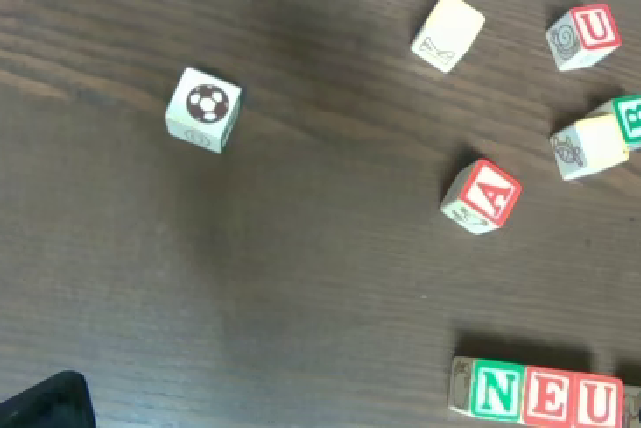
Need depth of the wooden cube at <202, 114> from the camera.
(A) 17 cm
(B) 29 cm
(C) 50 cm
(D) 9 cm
(B) 29 cm
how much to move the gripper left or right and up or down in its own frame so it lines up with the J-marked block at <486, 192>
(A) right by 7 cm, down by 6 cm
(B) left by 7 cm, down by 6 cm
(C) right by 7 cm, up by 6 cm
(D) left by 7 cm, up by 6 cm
(A) right by 7 cm, down by 6 cm
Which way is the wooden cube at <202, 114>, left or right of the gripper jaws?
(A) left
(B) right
(A) left
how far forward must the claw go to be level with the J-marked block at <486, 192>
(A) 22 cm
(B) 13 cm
(A) 22 cm
